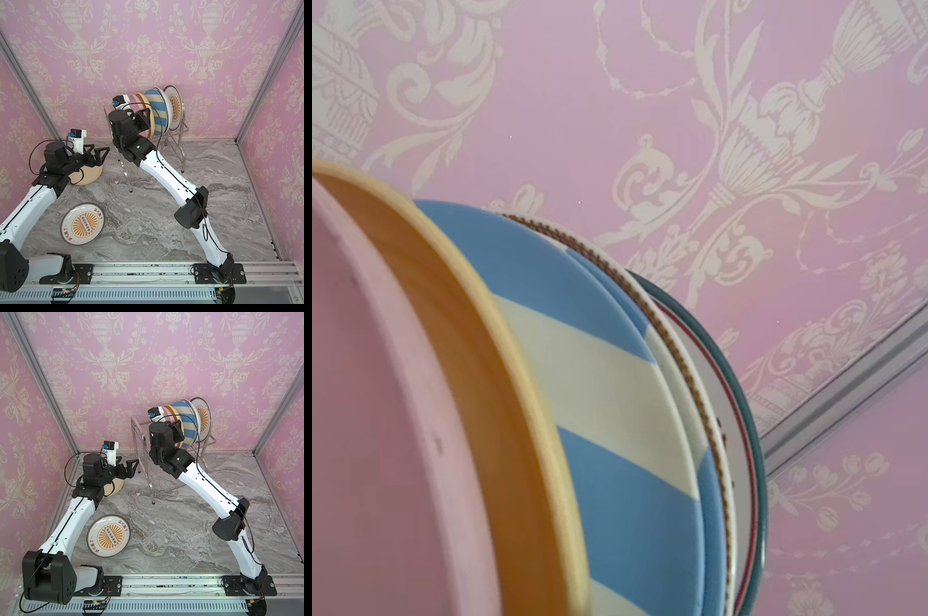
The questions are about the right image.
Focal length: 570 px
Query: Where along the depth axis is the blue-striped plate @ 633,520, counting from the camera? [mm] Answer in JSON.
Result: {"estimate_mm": 167}
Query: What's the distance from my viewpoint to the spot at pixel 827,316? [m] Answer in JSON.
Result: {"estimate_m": 0.610}
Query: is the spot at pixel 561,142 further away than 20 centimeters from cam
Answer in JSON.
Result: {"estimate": true}
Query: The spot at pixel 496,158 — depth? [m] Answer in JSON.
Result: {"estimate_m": 0.360}
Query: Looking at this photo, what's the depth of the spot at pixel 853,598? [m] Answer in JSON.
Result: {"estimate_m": 0.627}
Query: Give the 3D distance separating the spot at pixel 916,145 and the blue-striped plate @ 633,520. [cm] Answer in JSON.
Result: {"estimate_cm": 44.9}
